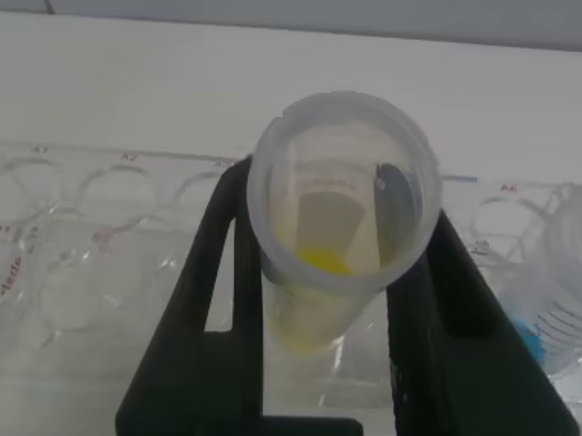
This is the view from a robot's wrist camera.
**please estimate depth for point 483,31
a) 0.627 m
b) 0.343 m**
b) 0.343 m

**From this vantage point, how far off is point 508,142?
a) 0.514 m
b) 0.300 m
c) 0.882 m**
b) 0.300 m

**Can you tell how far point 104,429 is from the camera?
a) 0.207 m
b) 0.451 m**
a) 0.207 m

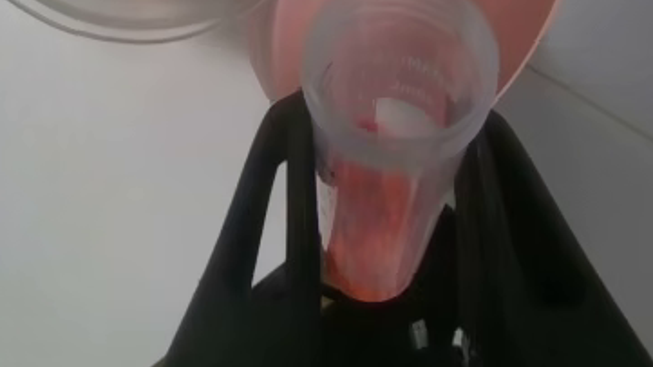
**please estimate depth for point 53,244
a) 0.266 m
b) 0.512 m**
a) 0.266 m

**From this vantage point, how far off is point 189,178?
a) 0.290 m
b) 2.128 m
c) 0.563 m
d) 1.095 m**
a) 0.290 m

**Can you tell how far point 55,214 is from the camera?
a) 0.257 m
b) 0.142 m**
a) 0.257 m

